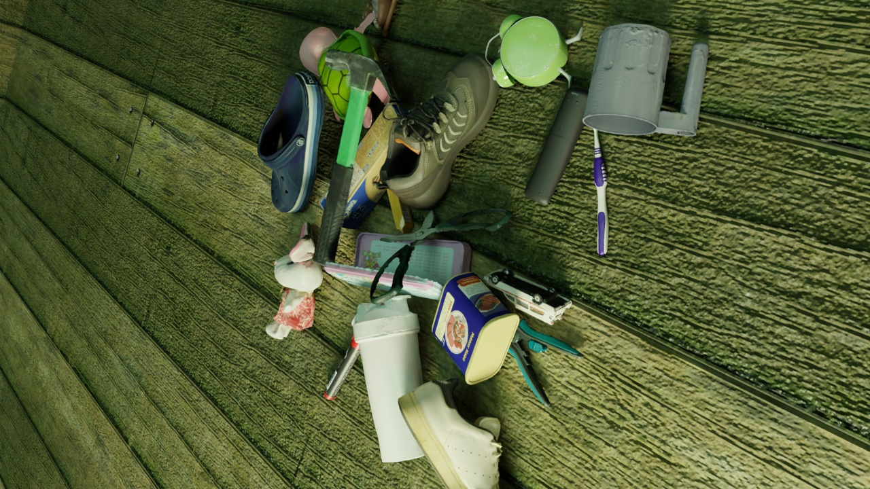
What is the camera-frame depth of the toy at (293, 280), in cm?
103.2
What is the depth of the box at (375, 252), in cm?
89.7
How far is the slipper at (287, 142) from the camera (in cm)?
104.1
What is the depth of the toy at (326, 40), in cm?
100.1
